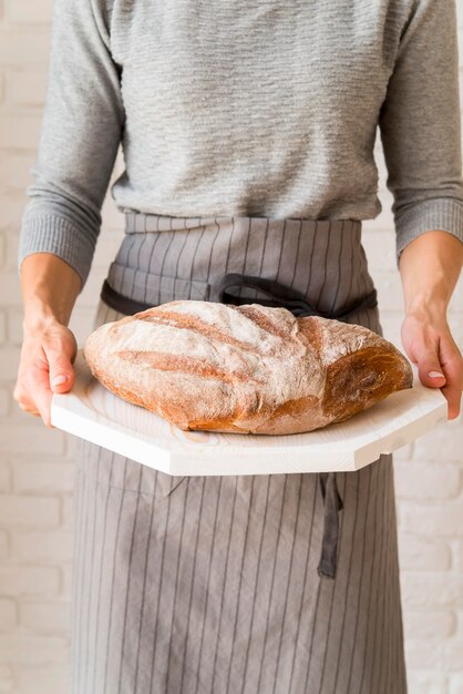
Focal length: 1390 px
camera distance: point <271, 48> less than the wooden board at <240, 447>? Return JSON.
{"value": false}
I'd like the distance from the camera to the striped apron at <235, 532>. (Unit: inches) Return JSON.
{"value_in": 65}
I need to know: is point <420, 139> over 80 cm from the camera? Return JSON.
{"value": true}
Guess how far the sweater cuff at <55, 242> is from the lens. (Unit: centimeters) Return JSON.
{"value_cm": 167}
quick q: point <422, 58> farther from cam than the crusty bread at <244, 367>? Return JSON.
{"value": true}
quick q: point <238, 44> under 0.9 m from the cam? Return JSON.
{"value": false}
